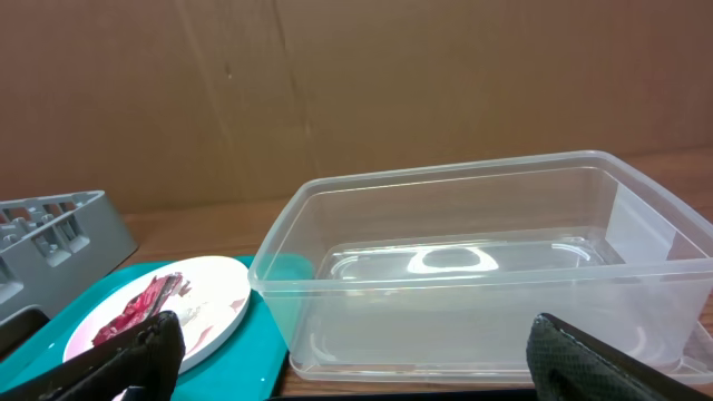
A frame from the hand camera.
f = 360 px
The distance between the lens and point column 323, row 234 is 0.43 m.
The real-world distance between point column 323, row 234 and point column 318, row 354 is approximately 0.16 m.
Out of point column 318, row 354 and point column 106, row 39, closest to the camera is point column 318, row 354.
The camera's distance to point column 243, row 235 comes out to 0.56 m.
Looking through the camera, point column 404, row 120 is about 0.58 m away.
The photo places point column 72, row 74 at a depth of 0.60 m.
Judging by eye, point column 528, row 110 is 0.55 m from the camera.
